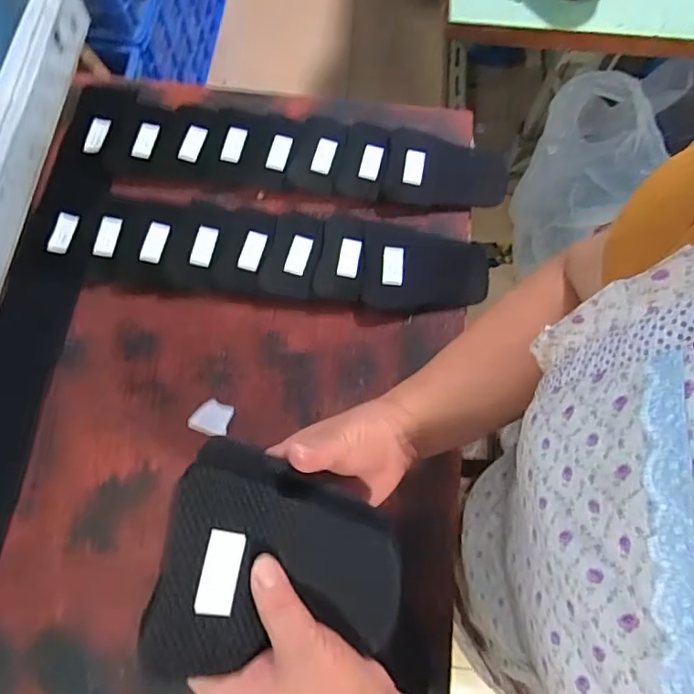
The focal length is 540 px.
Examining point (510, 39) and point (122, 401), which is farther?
point (510, 39)

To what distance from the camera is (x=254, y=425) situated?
1.783ft

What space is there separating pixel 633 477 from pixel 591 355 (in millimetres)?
74

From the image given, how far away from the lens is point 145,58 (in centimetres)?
129.3

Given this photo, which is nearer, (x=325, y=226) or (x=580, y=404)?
(x=580, y=404)

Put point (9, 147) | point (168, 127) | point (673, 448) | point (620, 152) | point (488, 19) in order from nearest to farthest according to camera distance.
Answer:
1. point (673, 448)
2. point (9, 147)
3. point (168, 127)
4. point (488, 19)
5. point (620, 152)

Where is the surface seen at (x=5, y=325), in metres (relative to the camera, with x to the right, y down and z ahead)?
(-0.341, -0.021, 0.540)

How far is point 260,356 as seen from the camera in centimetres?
56.1

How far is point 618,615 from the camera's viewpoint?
0.833 ft

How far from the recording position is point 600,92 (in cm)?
103.2

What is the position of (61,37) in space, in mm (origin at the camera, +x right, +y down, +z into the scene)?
(-290, -314, 549)

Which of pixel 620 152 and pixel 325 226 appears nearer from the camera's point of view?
pixel 325 226

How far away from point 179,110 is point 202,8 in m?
1.176

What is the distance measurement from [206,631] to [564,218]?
115.3 cm

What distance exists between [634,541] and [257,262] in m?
0.443

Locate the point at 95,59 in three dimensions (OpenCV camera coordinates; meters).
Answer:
(-0.553, -0.631, 1.190)

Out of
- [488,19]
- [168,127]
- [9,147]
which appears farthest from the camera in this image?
[488,19]

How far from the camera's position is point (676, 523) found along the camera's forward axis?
0.239 metres

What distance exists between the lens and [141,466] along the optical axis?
526 millimetres

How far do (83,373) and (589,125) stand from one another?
1.211m

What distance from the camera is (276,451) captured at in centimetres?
39.2

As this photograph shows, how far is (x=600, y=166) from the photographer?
107.4cm

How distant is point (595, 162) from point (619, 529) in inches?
39.20
